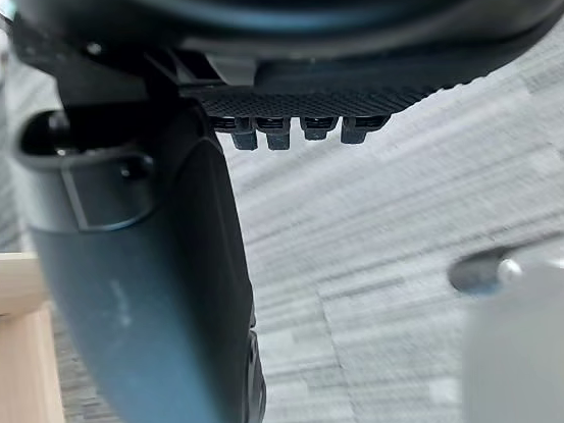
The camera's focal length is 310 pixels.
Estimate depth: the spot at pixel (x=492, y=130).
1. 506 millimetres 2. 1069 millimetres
1.

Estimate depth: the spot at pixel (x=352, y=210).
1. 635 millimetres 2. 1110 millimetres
1.

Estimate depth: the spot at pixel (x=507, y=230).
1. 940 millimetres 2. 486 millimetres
2.

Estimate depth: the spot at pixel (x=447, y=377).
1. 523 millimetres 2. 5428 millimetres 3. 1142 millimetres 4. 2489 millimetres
1.

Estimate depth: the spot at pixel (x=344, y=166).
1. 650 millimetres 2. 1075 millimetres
1.

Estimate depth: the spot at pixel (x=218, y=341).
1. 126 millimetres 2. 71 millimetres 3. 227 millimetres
2.

